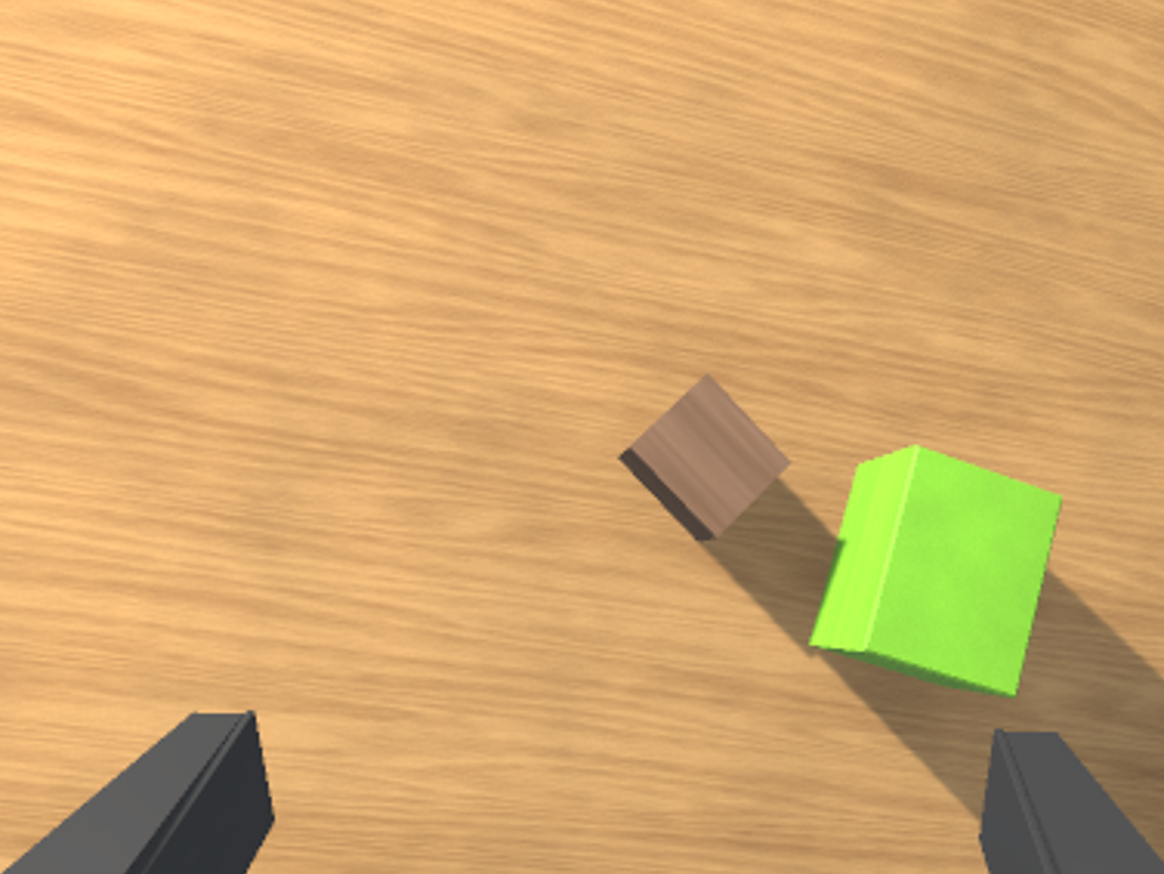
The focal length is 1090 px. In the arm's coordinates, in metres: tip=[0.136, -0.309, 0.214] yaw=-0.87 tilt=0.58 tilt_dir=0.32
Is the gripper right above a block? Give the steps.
Block: pixel (705, 461)
Spot straight below the gripper: (518, 666)
Offset right in the picture ≈ 0.047 m
Offset up in the picture ≈ 0.057 m
Picture right, in the arm's axes = (cos(yaw), sin(yaw)) = (cos(-0.87), sin(-0.87)) = (0.645, -0.764)
Picture up, in the arm's axes = (-sin(yaw), cos(yaw)) = (0.764, 0.645)
Move = offset right · picture right + offset up · picture up = 0.047 · (0.645, -0.764) + 0.057 · (0.764, 0.645) = (0.074, 0.001) m
Goal = tip + move = (0.136, -0.309) + (0.074, 0.001) = (0.210, -0.308) m
Distance to move = √(0.074² + 0.001²) = 0.074 m
Lined up (within 0.02 m)? 0.074 ≥ 0.02, so no
